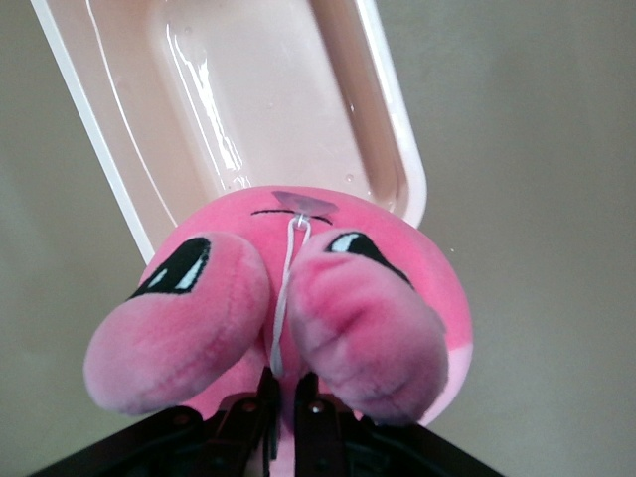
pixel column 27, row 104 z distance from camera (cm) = 44.1
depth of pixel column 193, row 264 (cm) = 12.0
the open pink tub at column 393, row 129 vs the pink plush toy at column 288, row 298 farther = open pink tub
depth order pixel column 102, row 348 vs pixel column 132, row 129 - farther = pixel column 132, row 129
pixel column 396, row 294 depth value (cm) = 10.5
